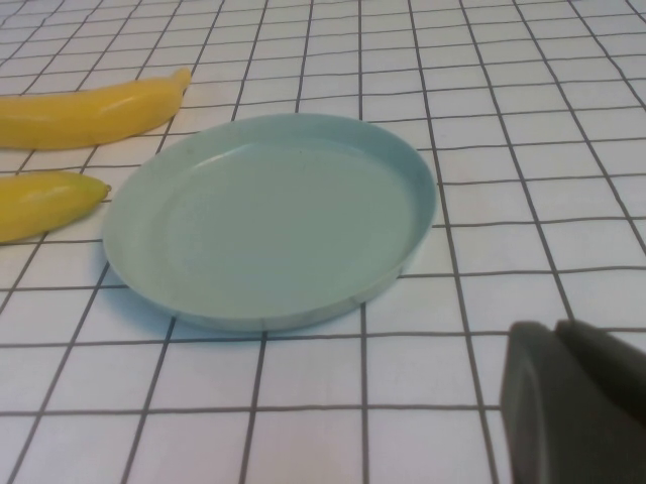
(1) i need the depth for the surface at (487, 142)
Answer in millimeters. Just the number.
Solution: 419
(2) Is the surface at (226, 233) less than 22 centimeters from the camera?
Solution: No.
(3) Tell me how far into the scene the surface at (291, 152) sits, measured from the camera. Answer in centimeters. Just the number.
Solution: 42.8
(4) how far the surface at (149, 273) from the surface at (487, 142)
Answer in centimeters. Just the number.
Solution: 23.9
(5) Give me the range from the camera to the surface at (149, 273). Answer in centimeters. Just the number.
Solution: 34.3
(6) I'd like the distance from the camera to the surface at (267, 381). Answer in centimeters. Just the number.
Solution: 28.3
